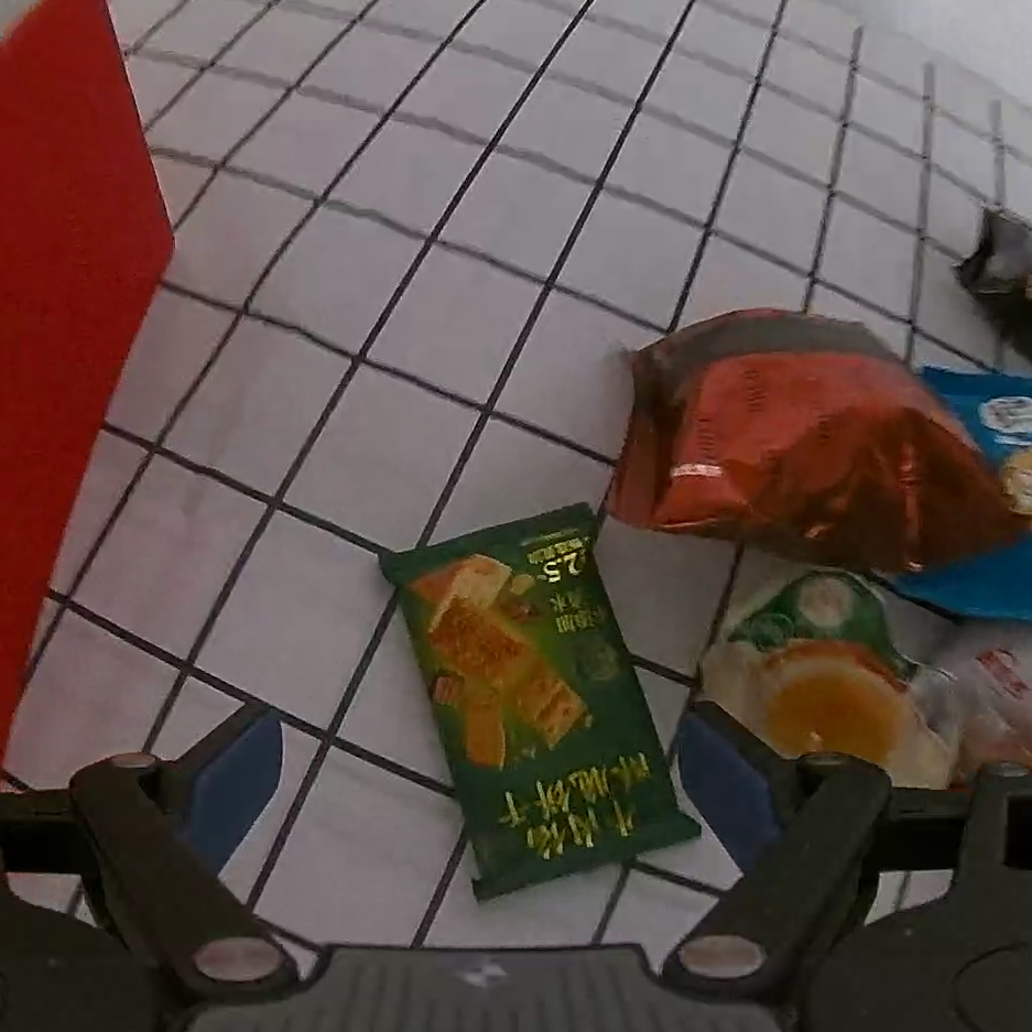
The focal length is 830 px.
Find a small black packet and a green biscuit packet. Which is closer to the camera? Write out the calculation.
Small black packet: at (1030, 293), depth ≈ 21.9 cm
Green biscuit packet: at (534, 699), depth ≈ 18.0 cm
Depths: 18.0 < 21.9
Closer: green biscuit packet
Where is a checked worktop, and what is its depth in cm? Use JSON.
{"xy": [469, 171], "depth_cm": 24.8}
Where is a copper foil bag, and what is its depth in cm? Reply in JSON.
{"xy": [788, 445], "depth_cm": 16.0}
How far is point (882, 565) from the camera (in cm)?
18.0
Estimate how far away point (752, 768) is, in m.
0.112
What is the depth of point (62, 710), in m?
0.178
